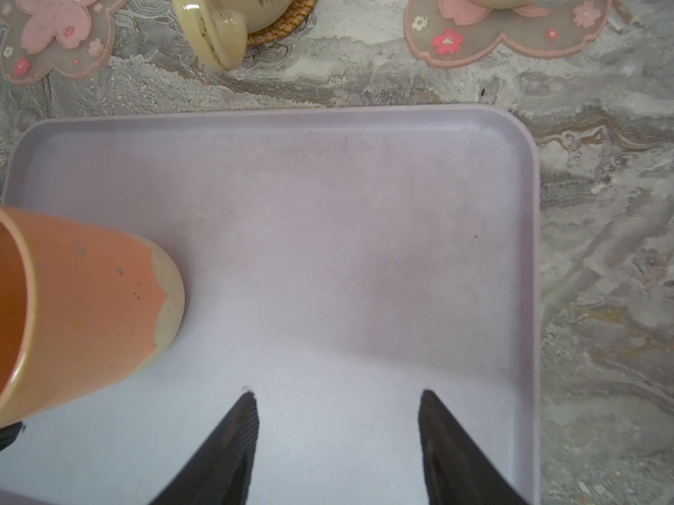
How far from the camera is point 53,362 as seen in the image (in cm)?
11.1

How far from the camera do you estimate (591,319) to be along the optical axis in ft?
0.518

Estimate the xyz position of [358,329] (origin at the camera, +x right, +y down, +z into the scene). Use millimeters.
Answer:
(13, 44, 176)

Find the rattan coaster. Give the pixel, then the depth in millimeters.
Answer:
[283,26], 202 millimeters

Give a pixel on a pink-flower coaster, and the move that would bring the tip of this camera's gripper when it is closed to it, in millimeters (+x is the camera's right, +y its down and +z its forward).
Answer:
[498,39], offset (103, -175, 82)

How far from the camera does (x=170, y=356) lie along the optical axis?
19.5 centimetres

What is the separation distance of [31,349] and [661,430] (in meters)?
0.285

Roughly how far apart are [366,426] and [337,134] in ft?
0.566

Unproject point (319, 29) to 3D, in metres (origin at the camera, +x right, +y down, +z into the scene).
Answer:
(-0.013, -0.152, 0.204)

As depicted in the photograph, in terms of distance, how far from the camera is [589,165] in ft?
0.542

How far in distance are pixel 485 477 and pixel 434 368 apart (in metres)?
0.106

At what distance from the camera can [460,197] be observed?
17.3cm

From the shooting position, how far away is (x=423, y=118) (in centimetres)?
17.6

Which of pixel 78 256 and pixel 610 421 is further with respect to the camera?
pixel 610 421

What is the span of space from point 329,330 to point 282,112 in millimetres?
137

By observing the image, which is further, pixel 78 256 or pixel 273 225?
pixel 273 225

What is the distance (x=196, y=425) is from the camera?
0.188 m

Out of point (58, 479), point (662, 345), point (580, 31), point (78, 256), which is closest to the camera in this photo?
point (78, 256)

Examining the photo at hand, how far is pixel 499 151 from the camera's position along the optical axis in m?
0.171
